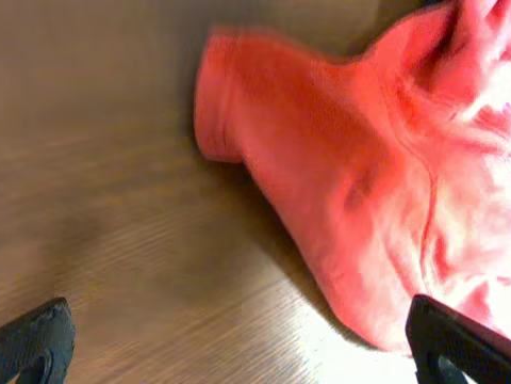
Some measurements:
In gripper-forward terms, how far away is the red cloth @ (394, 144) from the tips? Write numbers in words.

Thirteen centimetres.

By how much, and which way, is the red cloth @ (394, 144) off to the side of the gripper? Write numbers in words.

Nine centimetres to the right.

